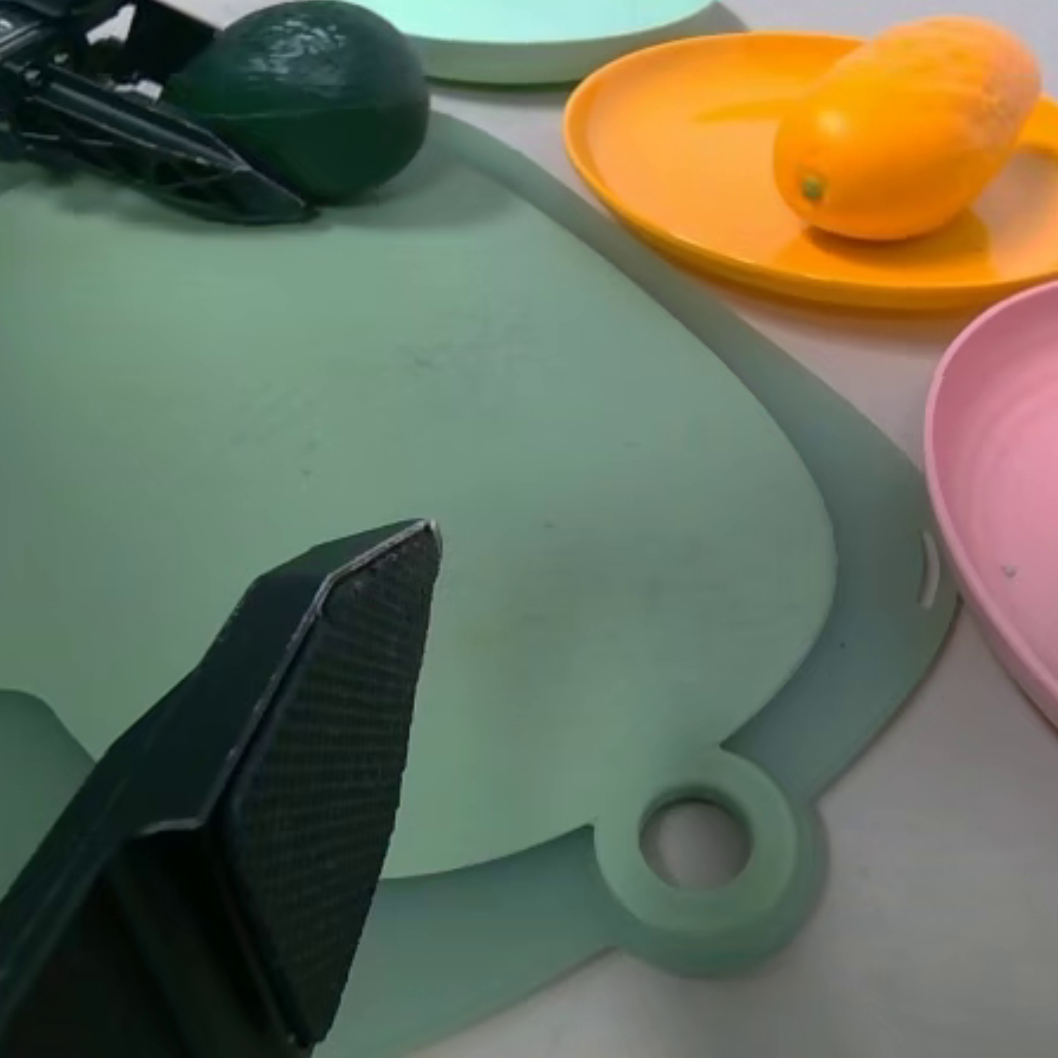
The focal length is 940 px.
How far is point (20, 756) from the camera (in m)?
0.16
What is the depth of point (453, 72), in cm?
35.3
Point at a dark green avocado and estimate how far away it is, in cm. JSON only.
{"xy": [313, 86], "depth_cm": 26.0}
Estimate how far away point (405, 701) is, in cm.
8.9
